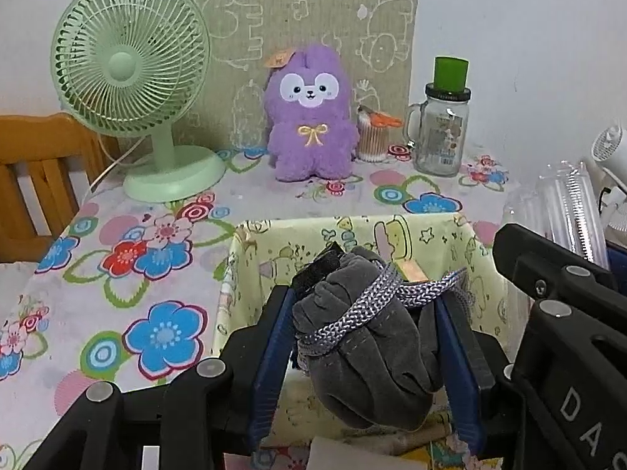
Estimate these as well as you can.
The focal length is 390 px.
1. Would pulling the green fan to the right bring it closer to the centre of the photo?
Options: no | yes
yes
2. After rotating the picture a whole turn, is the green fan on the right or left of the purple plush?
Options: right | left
left
